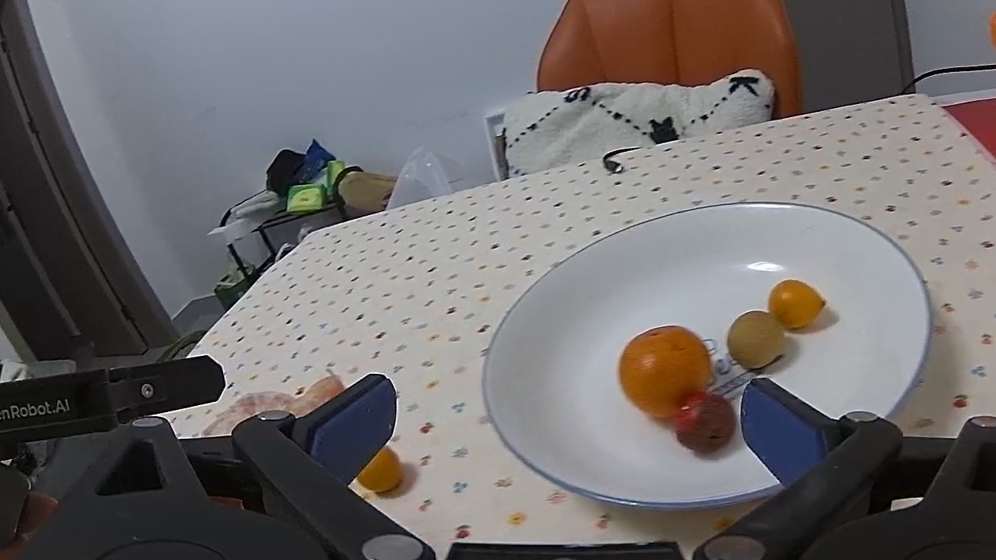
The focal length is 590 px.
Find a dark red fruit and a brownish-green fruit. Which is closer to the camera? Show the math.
Dark red fruit: at (706, 420), depth: about 21.6 cm
Brownish-green fruit: at (757, 338), depth: about 25.1 cm
Depths: 21.6 < 25.1
Closer to the camera: dark red fruit
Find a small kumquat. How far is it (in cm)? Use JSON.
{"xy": [796, 303], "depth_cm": 26.3}
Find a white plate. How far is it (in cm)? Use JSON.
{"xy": [596, 266], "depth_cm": 33.7}
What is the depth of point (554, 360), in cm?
29.8
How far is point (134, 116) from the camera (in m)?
2.062
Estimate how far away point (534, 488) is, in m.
0.246
